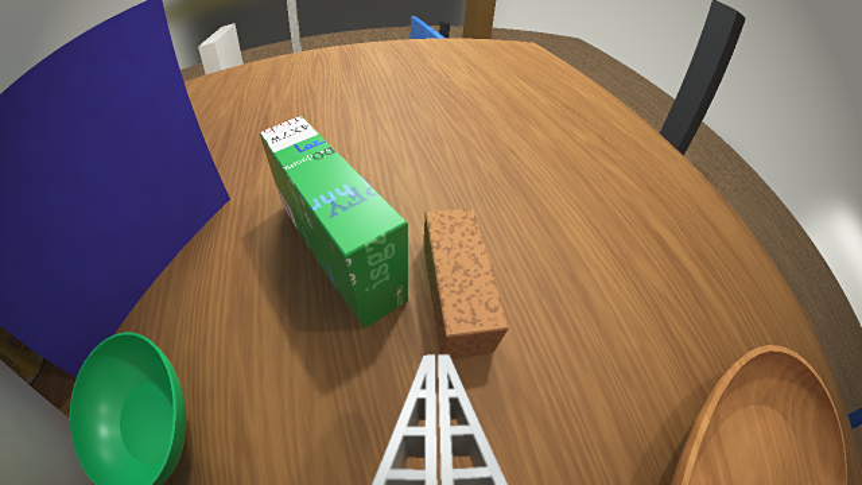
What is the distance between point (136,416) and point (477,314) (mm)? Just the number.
214
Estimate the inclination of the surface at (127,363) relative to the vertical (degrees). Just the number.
42
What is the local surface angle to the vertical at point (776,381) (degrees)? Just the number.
53
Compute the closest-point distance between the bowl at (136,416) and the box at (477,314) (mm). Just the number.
138
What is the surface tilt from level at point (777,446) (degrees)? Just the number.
0
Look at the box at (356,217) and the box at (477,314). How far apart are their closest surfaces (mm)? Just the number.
14
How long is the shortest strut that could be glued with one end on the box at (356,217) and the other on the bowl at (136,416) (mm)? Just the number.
106
